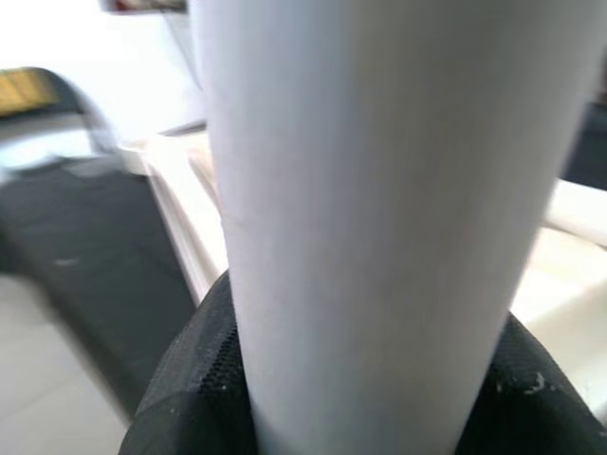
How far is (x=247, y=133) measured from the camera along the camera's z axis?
0.05 meters

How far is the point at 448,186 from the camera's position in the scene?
0.146 feet

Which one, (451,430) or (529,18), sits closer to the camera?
(529,18)

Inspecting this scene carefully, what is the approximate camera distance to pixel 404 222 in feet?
0.15

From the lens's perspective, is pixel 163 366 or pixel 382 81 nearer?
pixel 382 81

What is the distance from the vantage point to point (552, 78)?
42mm

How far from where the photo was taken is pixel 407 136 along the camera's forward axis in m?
0.04

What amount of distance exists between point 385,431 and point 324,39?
52 mm

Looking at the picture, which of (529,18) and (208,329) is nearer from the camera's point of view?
(529,18)

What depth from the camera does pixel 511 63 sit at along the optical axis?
4.0cm

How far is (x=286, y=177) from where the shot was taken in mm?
47

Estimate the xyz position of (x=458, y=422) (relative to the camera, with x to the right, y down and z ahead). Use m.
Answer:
(0.024, 0.031, 0.059)

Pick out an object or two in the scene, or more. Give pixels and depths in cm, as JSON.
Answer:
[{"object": "leg", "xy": [380, 218], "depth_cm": 4.6}]

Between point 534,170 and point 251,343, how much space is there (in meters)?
0.04

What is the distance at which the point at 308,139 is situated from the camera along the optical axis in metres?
0.04

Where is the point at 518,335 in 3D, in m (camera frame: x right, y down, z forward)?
(0.036, 0.019, 0.064)
